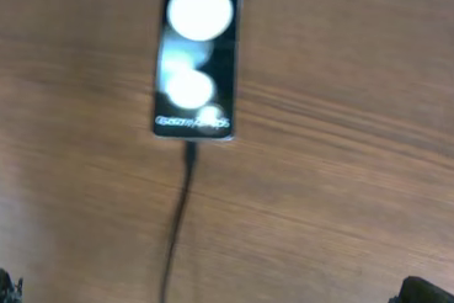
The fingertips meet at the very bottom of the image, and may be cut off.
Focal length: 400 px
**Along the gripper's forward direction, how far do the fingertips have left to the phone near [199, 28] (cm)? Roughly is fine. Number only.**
30

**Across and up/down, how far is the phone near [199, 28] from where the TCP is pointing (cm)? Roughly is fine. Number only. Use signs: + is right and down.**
-1, -2

